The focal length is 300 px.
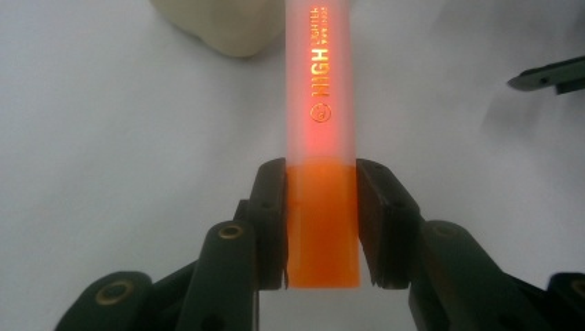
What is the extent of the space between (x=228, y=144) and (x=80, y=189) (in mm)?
76

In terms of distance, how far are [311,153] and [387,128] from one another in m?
0.100

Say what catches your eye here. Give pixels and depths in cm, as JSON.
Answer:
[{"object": "pen holder", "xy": [220, 26], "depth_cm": 14.6}, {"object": "highlighter", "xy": [322, 138], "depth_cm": 8.5}]

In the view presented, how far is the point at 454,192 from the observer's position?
0.162 m

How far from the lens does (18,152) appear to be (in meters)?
0.151

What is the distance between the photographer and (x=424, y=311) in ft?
0.215

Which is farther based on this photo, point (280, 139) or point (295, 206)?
point (280, 139)

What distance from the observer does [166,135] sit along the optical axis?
6.27 inches

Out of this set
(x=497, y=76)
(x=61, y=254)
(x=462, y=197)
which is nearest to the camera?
(x=61, y=254)

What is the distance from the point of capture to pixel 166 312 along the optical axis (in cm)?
6.1

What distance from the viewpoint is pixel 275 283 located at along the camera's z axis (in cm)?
7.5

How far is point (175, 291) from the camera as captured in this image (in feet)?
0.210

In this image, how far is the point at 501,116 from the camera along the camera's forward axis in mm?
178

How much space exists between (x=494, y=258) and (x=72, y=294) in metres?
0.205

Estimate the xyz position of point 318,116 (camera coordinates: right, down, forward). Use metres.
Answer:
(0.007, -0.014, 0.086)

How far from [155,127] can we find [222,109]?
0.122 ft

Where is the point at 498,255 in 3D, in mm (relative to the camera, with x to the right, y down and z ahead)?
(107, 47, 154)

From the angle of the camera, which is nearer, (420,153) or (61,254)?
(61,254)
